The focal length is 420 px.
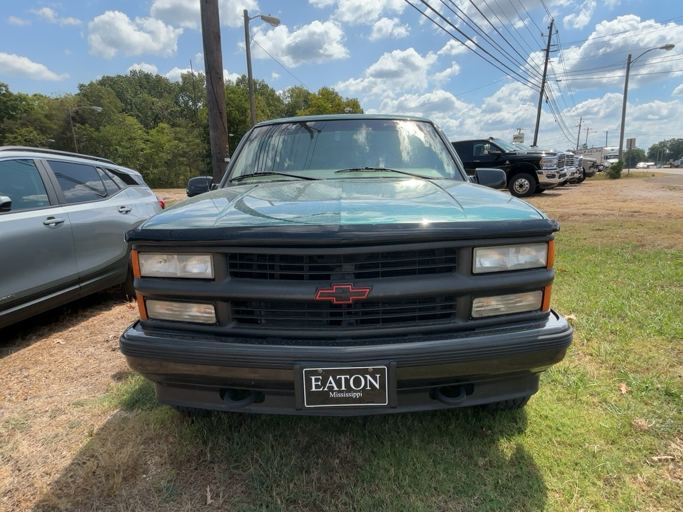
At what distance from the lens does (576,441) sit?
6.68 ft

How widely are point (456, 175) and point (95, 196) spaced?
3.56 m

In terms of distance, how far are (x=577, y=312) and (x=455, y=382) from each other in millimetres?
2512

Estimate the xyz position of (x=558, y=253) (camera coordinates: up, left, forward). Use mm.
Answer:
(36, -3008, 5732)

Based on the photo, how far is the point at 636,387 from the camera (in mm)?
2442

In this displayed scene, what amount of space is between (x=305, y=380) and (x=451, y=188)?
1338 millimetres

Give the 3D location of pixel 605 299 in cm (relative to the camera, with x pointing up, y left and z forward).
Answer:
(-41, -244, 381)

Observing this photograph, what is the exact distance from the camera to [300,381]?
1562 mm

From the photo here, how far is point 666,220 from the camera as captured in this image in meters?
7.68

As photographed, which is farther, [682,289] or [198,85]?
[198,85]

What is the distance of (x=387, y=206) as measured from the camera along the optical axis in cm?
181

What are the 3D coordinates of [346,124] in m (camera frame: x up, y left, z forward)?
(0.96, -0.04, 3.08)

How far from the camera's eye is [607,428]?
2.11m

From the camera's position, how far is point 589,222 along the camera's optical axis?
8231 millimetres

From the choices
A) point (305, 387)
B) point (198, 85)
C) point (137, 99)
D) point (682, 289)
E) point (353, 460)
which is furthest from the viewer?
point (137, 99)

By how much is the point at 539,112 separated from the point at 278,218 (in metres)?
32.0

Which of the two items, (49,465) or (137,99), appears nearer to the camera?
(49,465)

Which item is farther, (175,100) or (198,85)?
(175,100)

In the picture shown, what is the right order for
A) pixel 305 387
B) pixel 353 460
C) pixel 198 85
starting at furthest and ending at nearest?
pixel 198 85 → pixel 353 460 → pixel 305 387

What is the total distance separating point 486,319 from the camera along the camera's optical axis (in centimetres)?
173

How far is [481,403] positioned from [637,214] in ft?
30.0

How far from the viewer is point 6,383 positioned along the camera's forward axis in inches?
113

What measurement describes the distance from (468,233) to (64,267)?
3.54 meters
